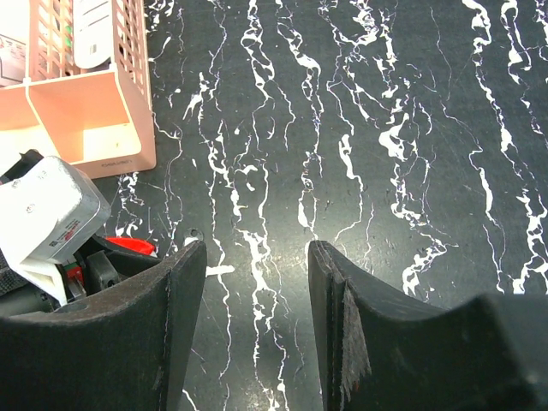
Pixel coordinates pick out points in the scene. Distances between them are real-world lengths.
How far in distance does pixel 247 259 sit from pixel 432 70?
306mm

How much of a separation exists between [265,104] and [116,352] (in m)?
0.359

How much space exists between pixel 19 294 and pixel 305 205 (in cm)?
25.0

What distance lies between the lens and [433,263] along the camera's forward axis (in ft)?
1.108

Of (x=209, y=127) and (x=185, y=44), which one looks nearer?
(x=209, y=127)

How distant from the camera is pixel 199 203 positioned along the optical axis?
36.2cm

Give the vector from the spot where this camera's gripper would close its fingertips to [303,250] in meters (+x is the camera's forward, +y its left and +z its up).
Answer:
(0.196, -0.038, -0.026)

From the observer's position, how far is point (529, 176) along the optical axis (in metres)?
0.357

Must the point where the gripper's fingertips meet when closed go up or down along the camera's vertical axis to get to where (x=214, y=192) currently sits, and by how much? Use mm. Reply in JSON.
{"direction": "up", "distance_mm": 35}

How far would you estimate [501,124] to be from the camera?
1.223ft

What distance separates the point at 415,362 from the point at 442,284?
0.319 metres

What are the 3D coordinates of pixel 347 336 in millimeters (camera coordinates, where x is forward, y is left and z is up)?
(82, -18, -31)

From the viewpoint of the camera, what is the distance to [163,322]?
0.087 meters

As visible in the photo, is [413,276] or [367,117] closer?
[413,276]

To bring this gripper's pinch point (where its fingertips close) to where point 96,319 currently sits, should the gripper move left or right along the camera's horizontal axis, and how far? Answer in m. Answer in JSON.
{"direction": "left", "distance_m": 0.023}

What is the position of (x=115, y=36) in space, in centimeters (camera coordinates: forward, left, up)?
(32.0, 15.3, 16.6)

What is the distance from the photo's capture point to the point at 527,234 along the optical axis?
13.47 inches

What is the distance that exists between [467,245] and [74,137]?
43.1cm

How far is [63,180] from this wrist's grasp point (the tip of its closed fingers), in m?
0.100

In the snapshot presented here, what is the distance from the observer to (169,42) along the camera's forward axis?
1.362 feet

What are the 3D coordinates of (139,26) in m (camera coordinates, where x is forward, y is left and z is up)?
(0.398, 0.162, 0.217)

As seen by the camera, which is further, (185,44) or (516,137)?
(185,44)

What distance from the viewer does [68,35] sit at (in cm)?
38.8

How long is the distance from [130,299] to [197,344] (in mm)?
273

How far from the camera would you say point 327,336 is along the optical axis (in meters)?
0.107

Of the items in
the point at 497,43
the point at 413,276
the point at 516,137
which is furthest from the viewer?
the point at 497,43

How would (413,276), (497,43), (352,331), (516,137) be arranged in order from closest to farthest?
(352,331), (413,276), (516,137), (497,43)
